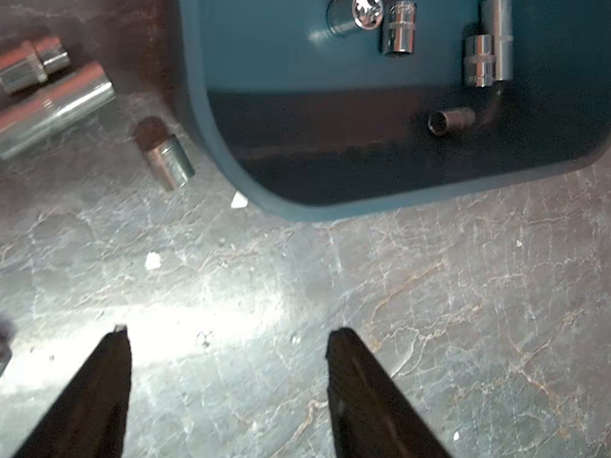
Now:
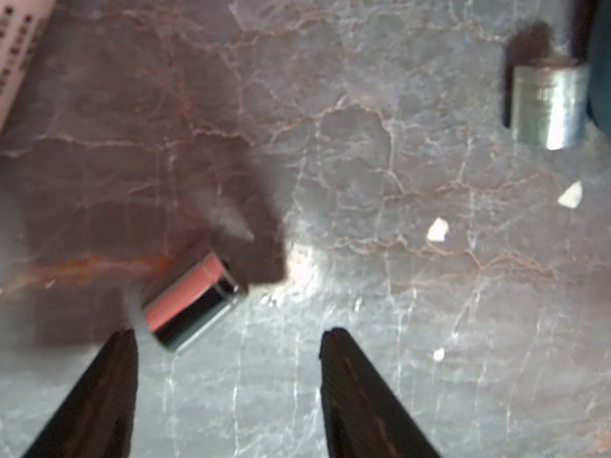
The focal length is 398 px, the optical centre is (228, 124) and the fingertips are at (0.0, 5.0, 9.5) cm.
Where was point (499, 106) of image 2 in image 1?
[154, 173]
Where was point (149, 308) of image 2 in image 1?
out of view
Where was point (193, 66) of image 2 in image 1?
out of view
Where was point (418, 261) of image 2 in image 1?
[149, 285]
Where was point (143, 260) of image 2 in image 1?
out of view
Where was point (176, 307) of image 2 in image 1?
out of view
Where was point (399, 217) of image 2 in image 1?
[119, 265]
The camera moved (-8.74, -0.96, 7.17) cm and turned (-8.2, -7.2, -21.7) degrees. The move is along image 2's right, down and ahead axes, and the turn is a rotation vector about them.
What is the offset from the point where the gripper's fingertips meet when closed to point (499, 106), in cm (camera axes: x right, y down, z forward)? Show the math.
Match in image 1: (154, 173)
Lens distortion: small
With the camera's turn undone = (154, 173) rotated by (8.2, 7.2, 21.7) degrees = (202, 96)
Disparity in x = 202 - 499 = -297 px
Pixels from centre = 202 - 228 = -26 px
Depth = (focal length * move right - pixels from centre * move ahead) / disparity = (398 * (-8.74) - (-26) * 7.17) / (-297) = (-3478.52 - (-186.42)) / (-297) = -3292.1 / (-297) = 11.1 cm
Right of the camera = (x - centre x) * depth / focal length = (499 - 228) * 11.1 / 398 = 7.6 cm
Down from the camera = (y - centre y) * depth / focal length = (106 - 124) * 11.1 / 398 = -0.5 cm
From the fingertips = (right, down, depth) - fingertips = (7.6, -0.5, 11.1) - (0.0, 5.0, 9.5) = (7.6, -5.5, 1.6) cm
Between the fingers? no
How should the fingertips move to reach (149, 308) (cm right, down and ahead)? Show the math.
Match in image 1: out of view, so can't triangulate
Estimated depth: about 9.0 cm
Right of the camera: about -1.8 cm
Down from the camera: about 3.9 cm
From the fingertips = (right, down, depth) - fingertips = (-1.8, 3.9, 9.0) - (0.0, 5.0, 9.5) = (-1.8, -1.1, -0.5) cm
Between the fingers? maybe
